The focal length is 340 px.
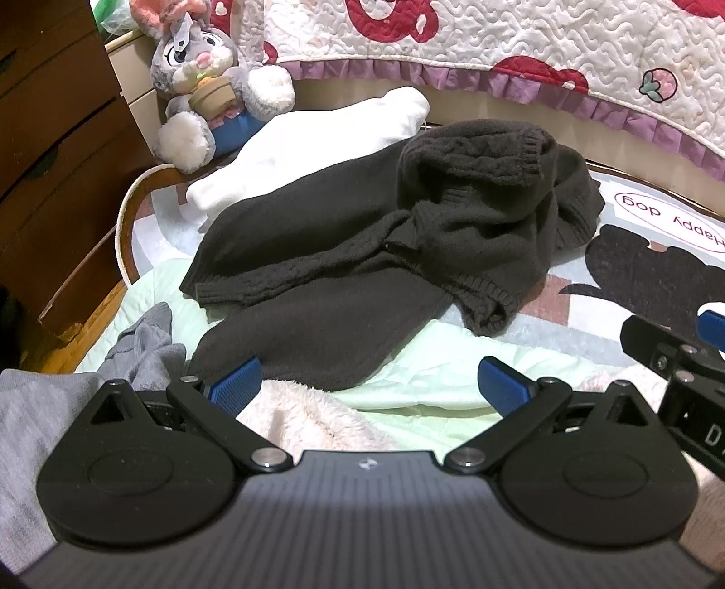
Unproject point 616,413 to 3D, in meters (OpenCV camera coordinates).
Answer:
(0.072, 0.039, 0.072)

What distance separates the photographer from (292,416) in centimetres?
22.9

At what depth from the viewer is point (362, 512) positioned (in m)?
0.05

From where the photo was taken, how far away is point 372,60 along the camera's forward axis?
58.2 cm

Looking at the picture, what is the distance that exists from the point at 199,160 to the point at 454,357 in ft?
1.80

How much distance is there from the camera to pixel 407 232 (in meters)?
0.37

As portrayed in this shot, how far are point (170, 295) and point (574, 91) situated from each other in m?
0.70

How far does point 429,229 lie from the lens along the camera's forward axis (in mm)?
338

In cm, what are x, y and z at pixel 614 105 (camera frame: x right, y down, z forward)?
(42.6, -29.7, 40.3)

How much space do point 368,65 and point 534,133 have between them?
0.47m

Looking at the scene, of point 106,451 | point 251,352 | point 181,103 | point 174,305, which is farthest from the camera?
point 181,103

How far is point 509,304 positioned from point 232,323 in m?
0.28

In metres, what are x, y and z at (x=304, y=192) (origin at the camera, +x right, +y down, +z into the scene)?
(-0.071, -0.101, 0.382)

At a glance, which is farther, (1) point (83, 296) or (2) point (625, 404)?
(1) point (83, 296)

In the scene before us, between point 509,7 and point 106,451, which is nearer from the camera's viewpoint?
point 106,451

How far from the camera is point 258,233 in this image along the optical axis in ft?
1.20

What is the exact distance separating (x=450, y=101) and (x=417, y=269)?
40.5cm

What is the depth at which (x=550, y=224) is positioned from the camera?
0.34 m

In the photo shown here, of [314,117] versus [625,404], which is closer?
[625,404]

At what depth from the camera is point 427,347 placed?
12.48 inches

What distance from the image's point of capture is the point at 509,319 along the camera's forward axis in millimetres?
324

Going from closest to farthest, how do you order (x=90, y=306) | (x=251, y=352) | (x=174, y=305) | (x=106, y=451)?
(x=106, y=451) → (x=251, y=352) → (x=174, y=305) → (x=90, y=306)

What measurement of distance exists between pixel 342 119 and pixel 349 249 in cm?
26.4
